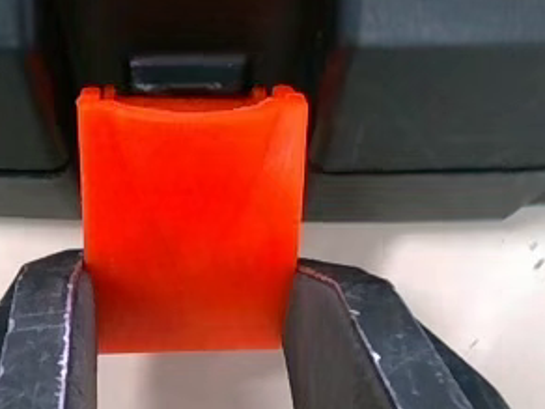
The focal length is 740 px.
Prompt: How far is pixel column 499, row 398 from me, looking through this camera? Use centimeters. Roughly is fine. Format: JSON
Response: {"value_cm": 7}

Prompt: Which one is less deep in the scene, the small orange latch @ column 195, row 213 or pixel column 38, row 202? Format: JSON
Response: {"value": "small orange latch @ column 195, row 213"}

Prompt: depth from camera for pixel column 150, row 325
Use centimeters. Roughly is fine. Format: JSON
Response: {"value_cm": 10}

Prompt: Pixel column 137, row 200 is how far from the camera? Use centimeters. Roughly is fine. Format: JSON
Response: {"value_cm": 9}

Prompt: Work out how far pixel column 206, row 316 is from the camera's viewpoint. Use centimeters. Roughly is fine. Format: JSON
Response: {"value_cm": 10}

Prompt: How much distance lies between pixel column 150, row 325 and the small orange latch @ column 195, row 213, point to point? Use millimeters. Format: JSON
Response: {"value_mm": 18}

